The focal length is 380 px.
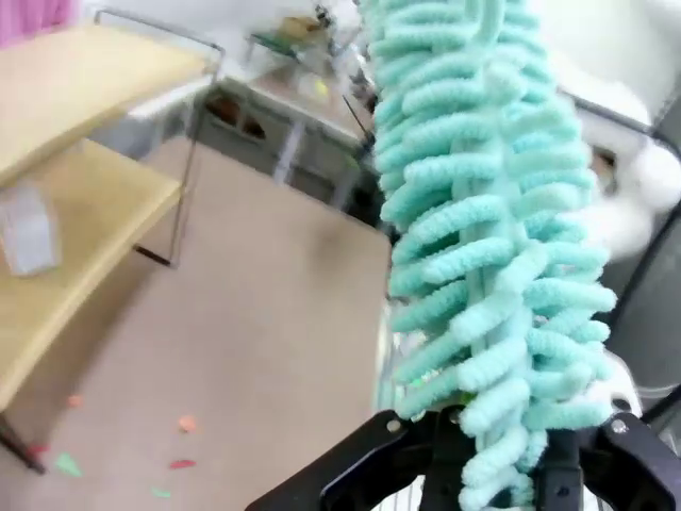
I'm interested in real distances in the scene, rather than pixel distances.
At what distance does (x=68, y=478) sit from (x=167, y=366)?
254 millimetres

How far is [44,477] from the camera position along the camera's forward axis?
293 mm

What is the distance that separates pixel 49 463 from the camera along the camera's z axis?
0.311m

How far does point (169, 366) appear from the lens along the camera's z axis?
21.70 inches

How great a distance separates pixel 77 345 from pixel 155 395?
14.2 centimetres

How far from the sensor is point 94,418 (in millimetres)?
400

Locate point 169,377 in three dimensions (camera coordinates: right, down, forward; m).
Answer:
(-0.276, 0.157, 0.538)

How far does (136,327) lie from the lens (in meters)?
0.565

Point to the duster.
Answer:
(484, 245)

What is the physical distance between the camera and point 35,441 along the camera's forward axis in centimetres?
31.6

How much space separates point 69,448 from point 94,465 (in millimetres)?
37

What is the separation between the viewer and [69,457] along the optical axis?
33.7 centimetres

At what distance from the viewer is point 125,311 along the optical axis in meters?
0.570

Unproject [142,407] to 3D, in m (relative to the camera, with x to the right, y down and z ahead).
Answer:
(-0.289, 0.184, 0.465)

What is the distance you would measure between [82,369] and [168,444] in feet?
0.532
